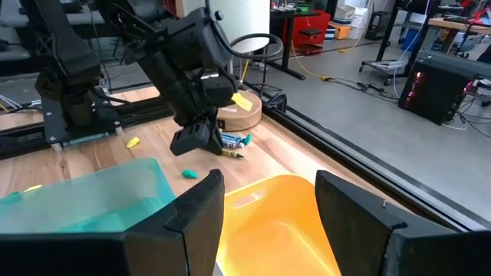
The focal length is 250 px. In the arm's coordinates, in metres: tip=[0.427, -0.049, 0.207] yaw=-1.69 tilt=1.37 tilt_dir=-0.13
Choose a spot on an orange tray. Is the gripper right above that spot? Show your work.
Orange tray: pixel (273, 238)
Going straight down, the gripper lands: below the picture
Gap right in the picture: about 0.025 m
Gap up in the picture: about 0.122 m
Picture right, in the arm's axes = (cos(yaw), sin(yaw)) = (cos(-1.69), sin(-1.69)) = (-0.119, -0.993)
Picture up, in the arm's axes = (-sin(yaw), cos(yaw)) = (0.993, -0.119)
Move = gap right * picture right + gap up * picture up = 0.025 * (-0.119, -0.993) + 0.122 * (0.993, -0.119) = (0.118, -0.039) m
Goal = tip + move = (0.427, -0.049) + (0.118, -0.039) = (0.545, -0.088) m
Distance to move = sqrt(0.118^2 + (-0.039)^2) = 0.124 m
Lined up (within 0.02 m)? 0.124 >= 0.02, so no
